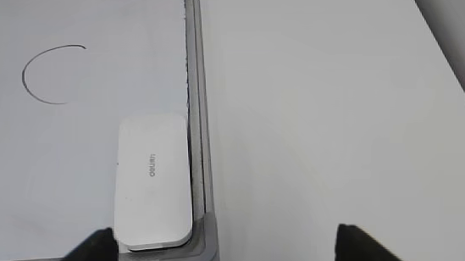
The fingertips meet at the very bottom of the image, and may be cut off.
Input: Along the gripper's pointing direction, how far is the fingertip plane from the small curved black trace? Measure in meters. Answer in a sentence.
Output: Depth-wise, along the approach, the small curved black trace lies in front of the fingers by 0.397 m.
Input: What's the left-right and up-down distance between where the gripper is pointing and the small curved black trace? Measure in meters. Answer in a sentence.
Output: Getting the TCP in line with the small curved black trace takes 0.171 m to the left and 0.003 m up.
